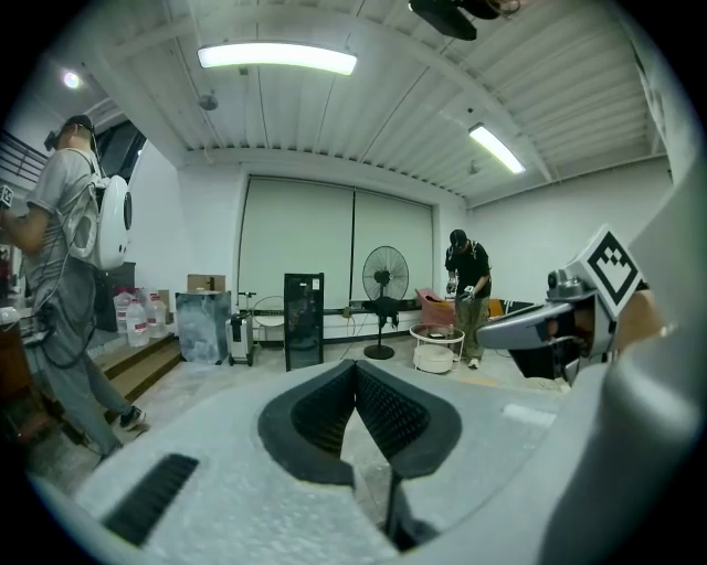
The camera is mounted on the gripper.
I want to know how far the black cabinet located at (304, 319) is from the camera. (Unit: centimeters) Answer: 160.7 cm
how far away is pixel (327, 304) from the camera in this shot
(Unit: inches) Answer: 108.1 in
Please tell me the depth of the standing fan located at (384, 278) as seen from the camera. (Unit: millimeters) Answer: 2239 mm
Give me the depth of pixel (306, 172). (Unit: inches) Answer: 93.3 in
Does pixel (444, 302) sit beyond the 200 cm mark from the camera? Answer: yes
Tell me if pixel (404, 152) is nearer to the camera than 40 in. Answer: no
